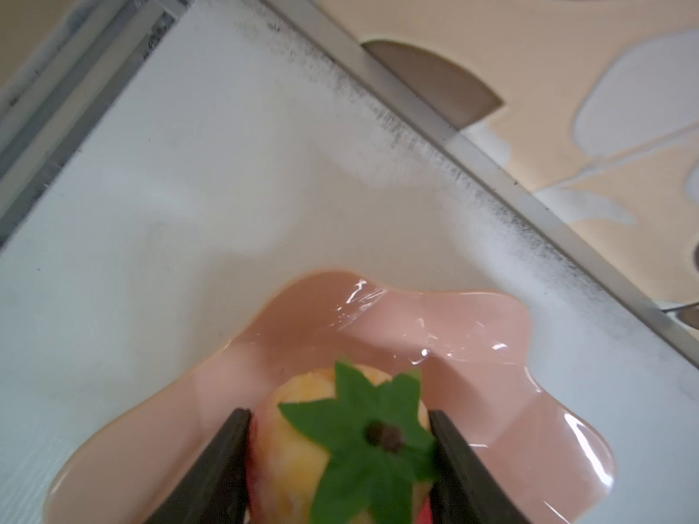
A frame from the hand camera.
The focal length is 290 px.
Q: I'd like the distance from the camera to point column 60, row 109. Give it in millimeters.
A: About 161 millimeters
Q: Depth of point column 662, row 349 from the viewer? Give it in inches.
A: About 10.8 inches
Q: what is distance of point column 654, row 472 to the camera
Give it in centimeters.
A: About 26.4 centimeters
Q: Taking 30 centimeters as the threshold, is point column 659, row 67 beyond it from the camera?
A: No
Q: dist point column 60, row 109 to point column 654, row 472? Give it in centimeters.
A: About 51.1 centimeters
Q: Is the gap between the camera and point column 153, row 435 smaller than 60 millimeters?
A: No
